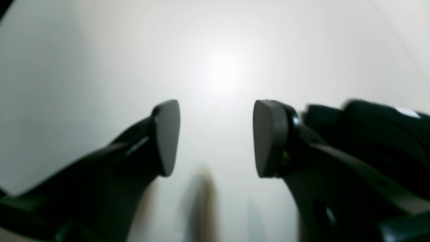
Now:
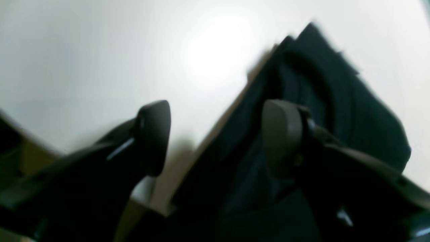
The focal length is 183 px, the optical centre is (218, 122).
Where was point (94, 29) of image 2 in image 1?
[70, 117]
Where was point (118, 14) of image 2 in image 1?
[85, 99]
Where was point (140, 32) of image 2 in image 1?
[104, 105]
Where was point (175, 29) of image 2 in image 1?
[132, 92]
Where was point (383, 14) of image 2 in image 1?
out of view
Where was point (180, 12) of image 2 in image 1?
[133, 77]
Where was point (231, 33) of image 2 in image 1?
[181, 74]
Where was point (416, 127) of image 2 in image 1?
out of view
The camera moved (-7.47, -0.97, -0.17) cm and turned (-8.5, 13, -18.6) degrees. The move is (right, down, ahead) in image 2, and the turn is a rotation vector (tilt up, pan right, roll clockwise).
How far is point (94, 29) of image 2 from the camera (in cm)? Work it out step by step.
In image 1: (70, 117)
Lens distortion: small
With the camera's turn undone = (70, 117) rotated by (8.5, -13, 18.6) degrees = (-6, 15)
Parallax in x = -6 - 94 = -100 px
Pixels from centre = -6 - 218 = -224 px
Depth = (focal length * move right - pixels from centre * move ahead) / parallax = (183 * (-7.47) - (-224) * (-0.17)) / (-100) = (-1367.01 - 38.08) / (-100) = -1405.09 / (-100) = 14.1 cm
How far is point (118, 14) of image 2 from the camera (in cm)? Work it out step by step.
In image 1: (85, 99)
Lens distortion: small
With the camera's turn undone = (85, 99) rotated by (8.5, -13, 18.6) degrees = (23, 0)
Parallax in x = 23 - 118 = -95 px
Pixels from centre = 23 - 218 = -195 px
Depth = (focal length * move right - pixels from centre * move ahead) / parallax = (183 * (-7.47) - (-195) * (-0.17)) / (-95) = (-1367.01 - 33.15) / (-95) = -1400.16 / (-95) = 14.7 cm
